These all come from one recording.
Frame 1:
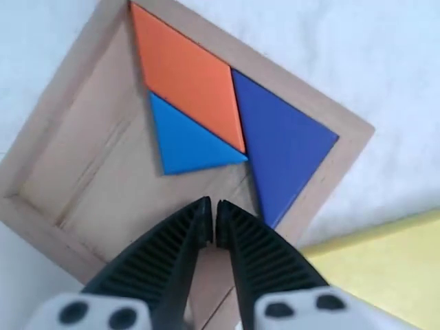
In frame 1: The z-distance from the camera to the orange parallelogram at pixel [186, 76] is 12.5 centimetres.
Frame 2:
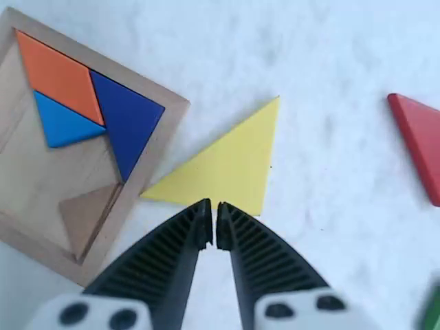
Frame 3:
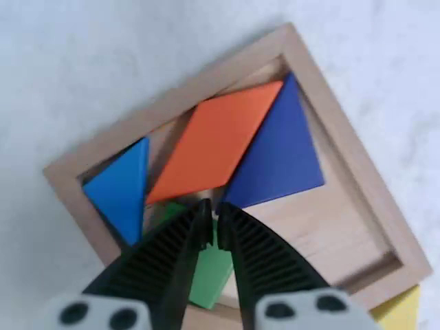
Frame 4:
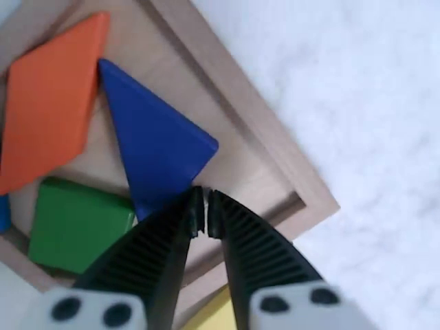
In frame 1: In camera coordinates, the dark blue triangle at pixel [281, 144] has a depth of 12.3 centimetres.
